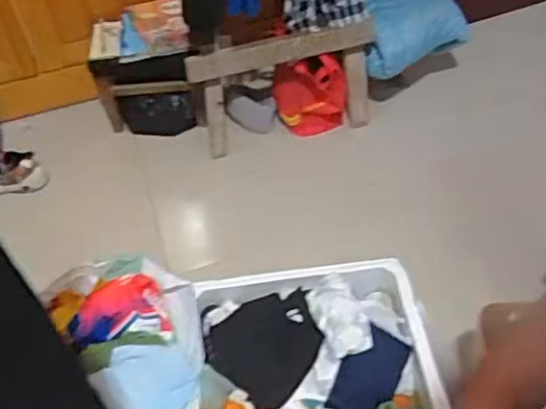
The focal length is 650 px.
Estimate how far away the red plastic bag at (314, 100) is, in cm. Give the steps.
Edge pixels: (310, 57), (309, 137)
Physical size: about 22.3 cm
Size in the image = sqrt((310 - 309)^2 + (137 - 57)^2) = 80 px
Distance from the camera = focal length * physical size / size in the image = 650 * 22.3 / 80 = 181.2 cm
